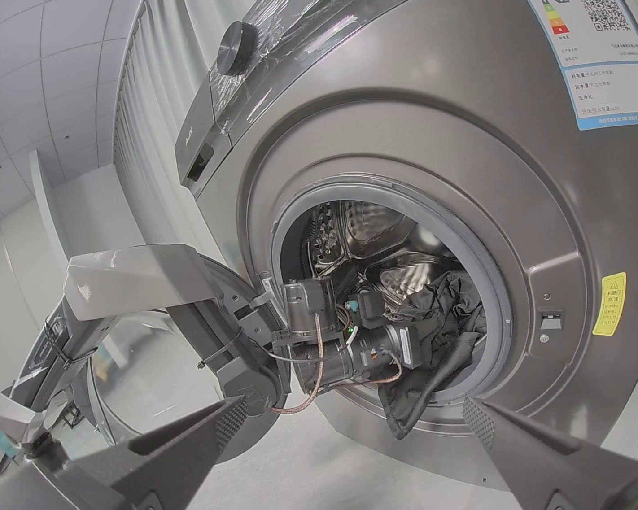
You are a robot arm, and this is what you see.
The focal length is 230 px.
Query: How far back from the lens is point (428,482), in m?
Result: 0.331 m.
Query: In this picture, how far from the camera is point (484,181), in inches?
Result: 5.2 in.
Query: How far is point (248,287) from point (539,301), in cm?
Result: 39.3 cm.
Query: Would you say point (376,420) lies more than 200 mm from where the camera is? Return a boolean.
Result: True
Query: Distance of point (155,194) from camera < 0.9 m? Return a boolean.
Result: False
